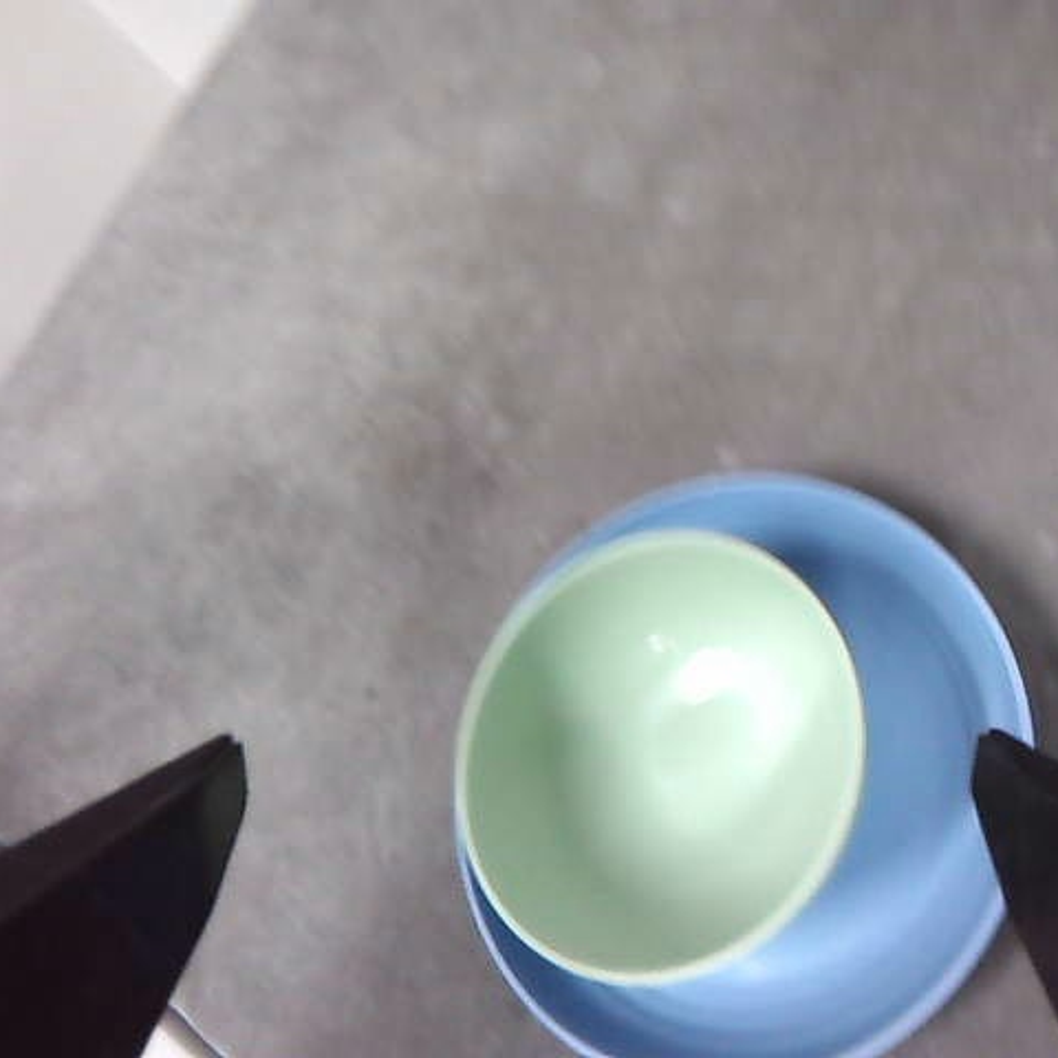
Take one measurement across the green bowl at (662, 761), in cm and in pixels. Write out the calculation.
Physical span ≈ 13.7 cm
Opposite edges: (660, 532), (660, 981)
Apparent span = 981 - 532 = 449 px
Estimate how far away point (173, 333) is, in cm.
66.1
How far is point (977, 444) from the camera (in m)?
0.35
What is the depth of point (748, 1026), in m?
0.31
